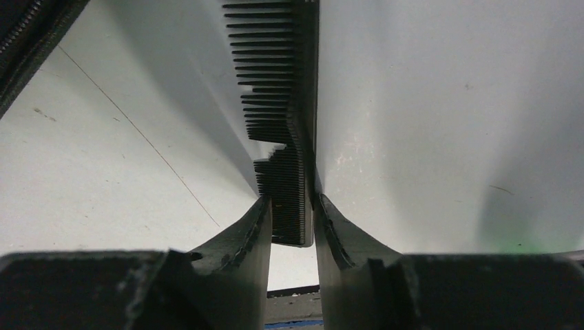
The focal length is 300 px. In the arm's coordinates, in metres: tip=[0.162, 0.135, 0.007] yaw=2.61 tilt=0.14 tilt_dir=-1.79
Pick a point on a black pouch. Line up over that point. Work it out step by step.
Black pouch: pixel (37, 20)
Where the gripper would land: (293, 200)
Gap right in the image ≈ -0.072 m
Gap up in the image ≈ 0.087 m
Image right, in the arm's axes = (cos(yaw), sin(yaw)) = (cos(2.61), sin(2.61)) = (-0.862, 0.507)
Image up, in the arm's axes = (-sin(yaw), cos(yaw)) = (-0.507, -0.862)
Move = gap right × image right + gap up × image up = -0.072 × (-0.862, 0.507) + 0.087 × (-0.507, -0.862) = (0.018, -0.111) m
Target = tip + move = (0.162, 0.135) + (0.018, -0.111) = (0.180, 0.024) m
Distance to move = √(0.018² + (-0.111)²) = 0.112 m
Lined up to begin with (within 0.02 m)? 0.112 ≥ 0.02, so no
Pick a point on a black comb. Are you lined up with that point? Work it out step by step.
Black comb: pixel (273, 25)
Where the gripper would land: (293, 200)
Gap right in the image ≈ -0.007 m
Gap up in the image ≈ 0.084 m
Image right, in the arm's axes = (cos(yaw), sin(yaw)) = (cos(2.61), sin(2.61)) = (-0.862, 0.507)
Image up, in the arm's axes = (-sin(yaw), cos(yaw)) = (-0.507, -0.862)
Move = gap right × image right + gap up × image up = -0.007 × (-0.862, 0.507) + 0.084 × (-0.507, -0.862) = (-0.037, -0.076) m
Target = tip + move = (0.162, 0.135) + (-0.037, -0.076) = (0.125, 0.059) m
Distance to move = √((-0.037)² + (-0.076)²) = 0.085 m
Lined up (within 0.02 m)? 0.085 ≥ 0.02, so no
